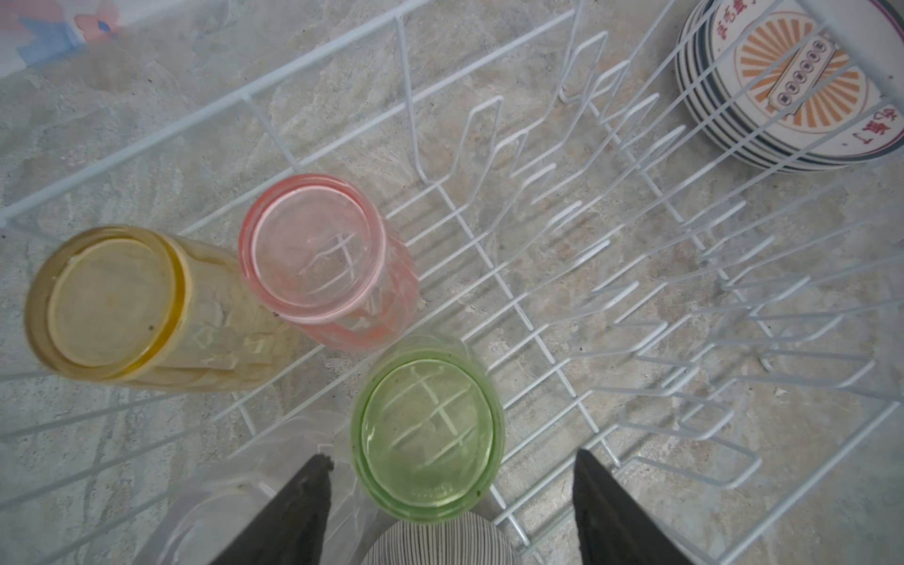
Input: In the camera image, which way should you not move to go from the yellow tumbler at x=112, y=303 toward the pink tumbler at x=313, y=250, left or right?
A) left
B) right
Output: A
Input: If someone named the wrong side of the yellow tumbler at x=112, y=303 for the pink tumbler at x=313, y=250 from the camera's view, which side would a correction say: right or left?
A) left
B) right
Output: B
